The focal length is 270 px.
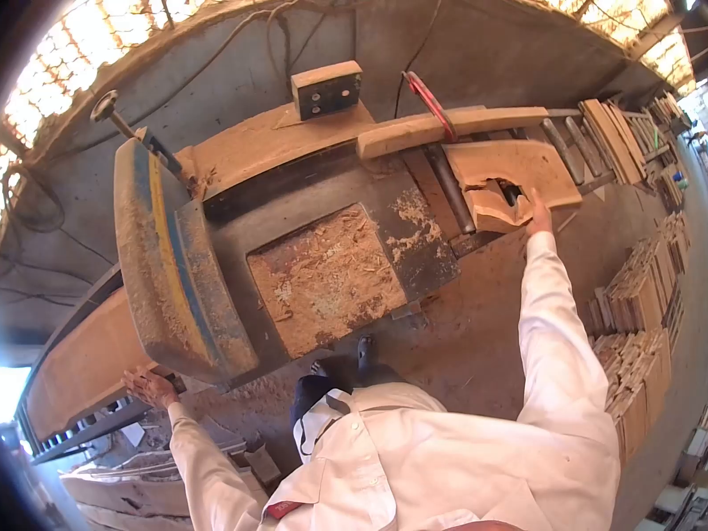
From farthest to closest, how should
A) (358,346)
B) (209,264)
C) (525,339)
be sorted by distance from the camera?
1. (358,346)
2. (209,264)
3. (525,339)

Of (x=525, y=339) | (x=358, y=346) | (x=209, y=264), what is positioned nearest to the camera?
(x=525, y=339)

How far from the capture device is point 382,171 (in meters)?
0.69

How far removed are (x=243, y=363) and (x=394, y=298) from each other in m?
0.37

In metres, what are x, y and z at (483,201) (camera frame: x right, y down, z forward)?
(0.320, -0.165, 0.613)

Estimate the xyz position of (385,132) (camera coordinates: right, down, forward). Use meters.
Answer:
(0.068, -0.320, 0.594)

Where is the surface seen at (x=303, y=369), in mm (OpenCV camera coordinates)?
(-297, 582, 1438)

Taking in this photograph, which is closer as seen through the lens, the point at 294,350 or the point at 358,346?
the point at 294,350

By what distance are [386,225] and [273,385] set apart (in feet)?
4.03

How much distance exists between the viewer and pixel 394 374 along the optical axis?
4.853 feet

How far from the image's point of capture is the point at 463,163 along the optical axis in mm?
656

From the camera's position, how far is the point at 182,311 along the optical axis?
38.4cm

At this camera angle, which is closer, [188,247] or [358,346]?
[188,247]

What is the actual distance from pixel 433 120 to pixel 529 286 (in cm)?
48.0

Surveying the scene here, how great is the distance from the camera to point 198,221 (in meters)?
0.50

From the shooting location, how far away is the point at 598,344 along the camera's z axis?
1.41m

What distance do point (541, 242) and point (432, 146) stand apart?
1.366 ft

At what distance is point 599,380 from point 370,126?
0.77 m

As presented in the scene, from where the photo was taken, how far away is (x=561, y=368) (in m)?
0.26

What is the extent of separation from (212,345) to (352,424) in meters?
0.29

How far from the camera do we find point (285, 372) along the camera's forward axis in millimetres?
1416

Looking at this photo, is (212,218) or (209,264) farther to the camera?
(212,218)

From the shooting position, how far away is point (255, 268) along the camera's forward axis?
2.045 feet
